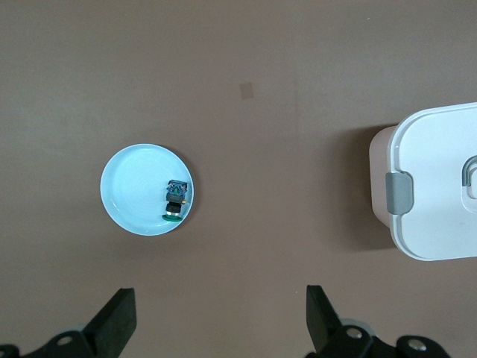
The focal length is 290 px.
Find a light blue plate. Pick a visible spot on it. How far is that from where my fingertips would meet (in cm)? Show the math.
Where the fingertips would meet: at (222, 291), depth: about 16.4 cm
Light blue plate: at (127, 193), depth: about 58.5 cm
Forward = object depth - fingertip depth = 58.5 - 16.4 = 42.1 cm
Right of the fingertips: about -22.1 cm
Down from the fingertips: about -3.9 cm
Distance = sqrt(forward^2 + right^2 + down^2) = sqrt(42.1^2 + (-22.1)^2 + (-3.9)^2) = 47.7 cm
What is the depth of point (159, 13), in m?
0.536
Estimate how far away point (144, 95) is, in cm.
55.7
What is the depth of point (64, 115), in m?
0.563
